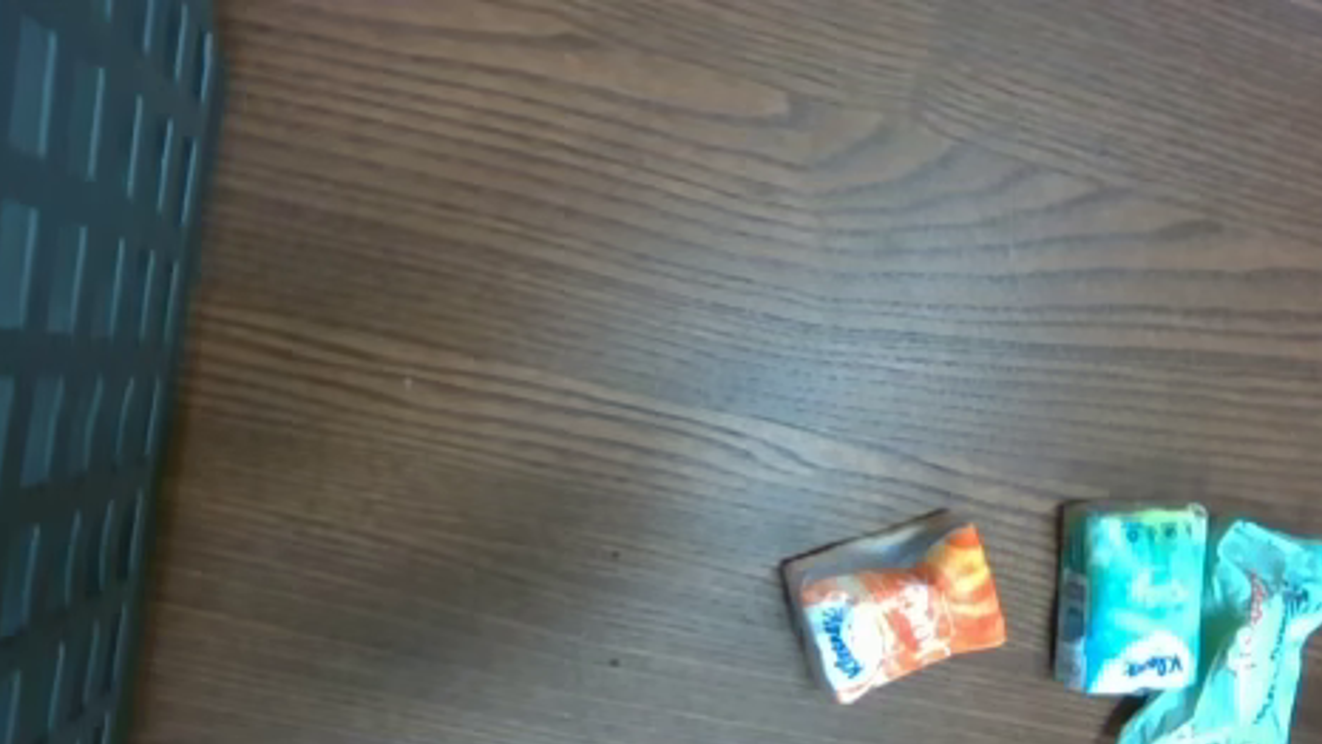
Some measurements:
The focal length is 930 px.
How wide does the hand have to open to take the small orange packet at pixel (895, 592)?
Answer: My estimate is 7.5 cm.
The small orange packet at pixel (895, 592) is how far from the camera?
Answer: Its depth is about 34.1 cm.
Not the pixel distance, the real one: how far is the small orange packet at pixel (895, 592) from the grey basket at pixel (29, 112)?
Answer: They're about 27.7 cm apart.
